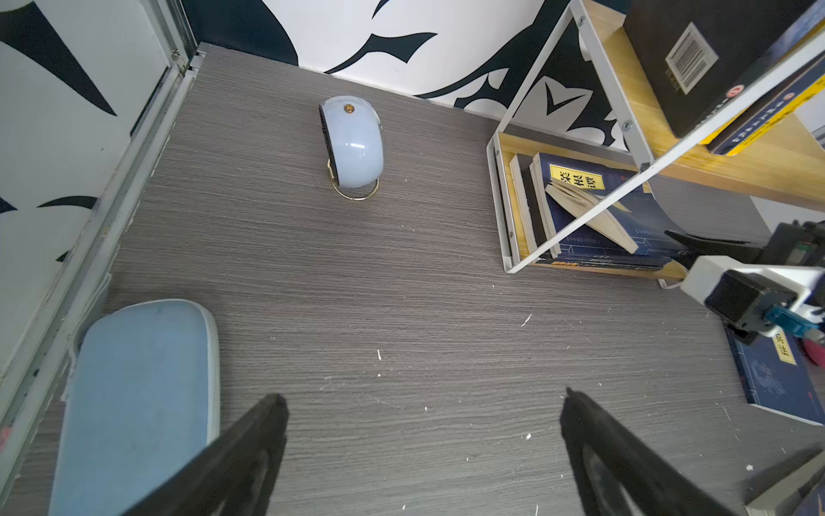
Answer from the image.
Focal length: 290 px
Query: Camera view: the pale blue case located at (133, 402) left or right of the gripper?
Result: Left, as far as I can tell.
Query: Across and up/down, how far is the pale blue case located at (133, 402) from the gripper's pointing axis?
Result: Move 0.195 metres to the left and 0.088 metres down.
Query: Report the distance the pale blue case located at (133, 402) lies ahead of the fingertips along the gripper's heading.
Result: Approximately 0.072 metres.
